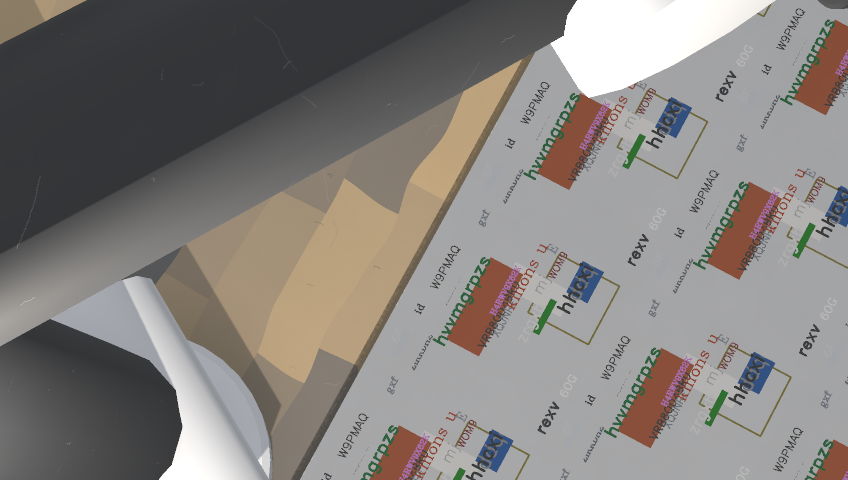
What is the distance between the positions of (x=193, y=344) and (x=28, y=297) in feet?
2.078

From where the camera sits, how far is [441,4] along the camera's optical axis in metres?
0.828

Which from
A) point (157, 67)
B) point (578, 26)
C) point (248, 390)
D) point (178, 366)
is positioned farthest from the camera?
point (248, 390)

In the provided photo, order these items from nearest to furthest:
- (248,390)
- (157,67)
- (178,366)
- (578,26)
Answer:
(157,67), (578,26), (178,366), (248,390)

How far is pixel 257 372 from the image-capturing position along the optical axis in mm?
1454

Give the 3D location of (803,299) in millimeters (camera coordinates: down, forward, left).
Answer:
(53, 2408, -336)

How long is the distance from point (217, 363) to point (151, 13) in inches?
24.67

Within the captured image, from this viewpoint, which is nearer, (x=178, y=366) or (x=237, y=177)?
(x=237, y=177)

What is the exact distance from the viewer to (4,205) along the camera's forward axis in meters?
0.780

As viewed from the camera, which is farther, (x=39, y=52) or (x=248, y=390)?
(x=248, y=390)

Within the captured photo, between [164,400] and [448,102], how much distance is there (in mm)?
321

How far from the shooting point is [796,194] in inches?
95.53

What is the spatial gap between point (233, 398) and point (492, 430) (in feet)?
3.229

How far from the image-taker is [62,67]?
797 millimetres

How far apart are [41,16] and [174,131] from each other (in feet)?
2.337

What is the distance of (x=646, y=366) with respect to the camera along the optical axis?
7.860 feet

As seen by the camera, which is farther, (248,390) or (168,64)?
(248,390)

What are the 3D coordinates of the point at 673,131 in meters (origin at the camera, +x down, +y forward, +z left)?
(-0.097, 2.437, -0.224)

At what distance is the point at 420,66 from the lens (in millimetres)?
832

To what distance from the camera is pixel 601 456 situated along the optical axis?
7.808ft

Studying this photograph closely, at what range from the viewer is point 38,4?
4.896ft

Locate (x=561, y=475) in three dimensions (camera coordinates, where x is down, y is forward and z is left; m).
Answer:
(0.206, 2.377, -0.120)

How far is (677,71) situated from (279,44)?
166.4cm
